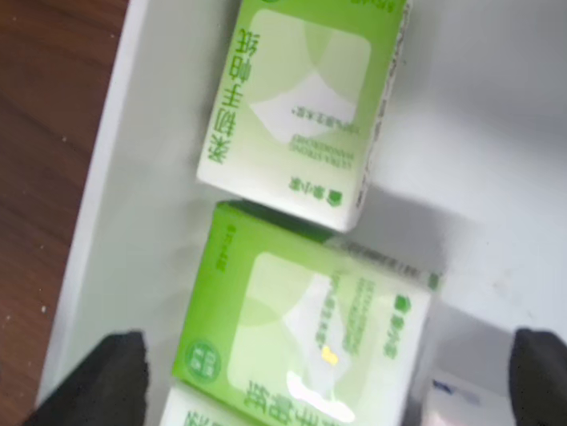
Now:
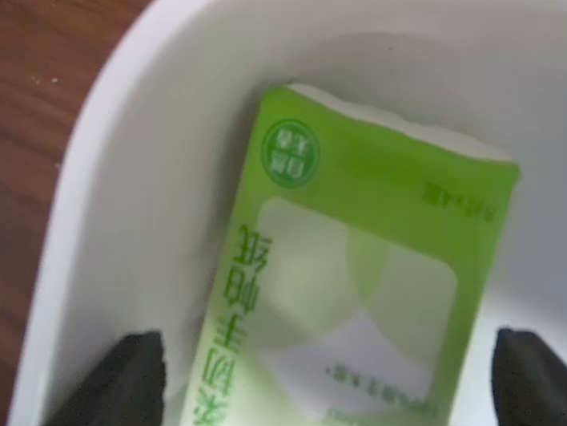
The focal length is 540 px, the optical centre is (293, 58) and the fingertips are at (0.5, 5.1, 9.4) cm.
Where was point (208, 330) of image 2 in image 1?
[219, 97]
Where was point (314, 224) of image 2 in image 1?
[285, 22]
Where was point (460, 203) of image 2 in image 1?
[373, 1]
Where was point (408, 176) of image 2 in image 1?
out of view
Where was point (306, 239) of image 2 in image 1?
[280, 32]
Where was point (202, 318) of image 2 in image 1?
[214, 95]
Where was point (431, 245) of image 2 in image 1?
[356, 28]
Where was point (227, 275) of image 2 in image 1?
[231, 61]
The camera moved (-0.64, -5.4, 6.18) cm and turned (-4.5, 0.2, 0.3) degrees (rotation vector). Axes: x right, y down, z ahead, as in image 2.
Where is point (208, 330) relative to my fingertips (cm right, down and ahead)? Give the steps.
In image 1: (219, 97)
Lens distortion: small
Corrected for the turn = (219, 97) rotated by (4.5, -0.2, -0.3) degrees = (217, 55)
Disparity in y = 55 - 330 = -275 px
Pixels from centre = 55 - 58 = -3 px
Depth = (focal length * move down - pixels from centre * move ahead) / disparity = (540 * (-5.4) - (-3) * 6.18) / (-275) = (-2916 - (-18.54)) / (-275) = -2897.46 / (-275) = 10.5 cm
Right of the camera ≈ -1.7 cm
Down from the camera ≈ 4.9 cm
From the fingertips = (right, down, depth) - fingertips = (-1.7, 4.9, 10.5) - (0.5, 5.1, 9.4) = (-2.2, -0.2, 1.1) cm
Would closing now pinch that exact spot? maybe
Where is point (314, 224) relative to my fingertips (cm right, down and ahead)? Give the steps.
In image 1: (285, 22)
Lens distortion: small
Corrected for the turn = (285, 22) rotated by (4.5, -0.2, -0.3) degrees = (283, -21)
Disparity in y = -21 - 224 = -245 px
Pixels from centre = -21 - 58 = -79 px
Depth = (focal length * move down - pixels from centre * move ahead) / disparity = (540 * (-5.4) - (-79) * 6.18) / (-245) = (-2916 - (-488.22)) / (-245) = -2427.78 / (-245) = 9.9 cm
Right of the camera ≈ 0.4 cm
Down from the camera ≈ 2.8 cm
From the fingertips = (right, down, depth) - fingertips = (0.4, 2.8, 9.9) - (0.5, 5.1, 9.4) = (-0.1, -2.3, 0.5) cm
Would closing now pinch that exact spot? no
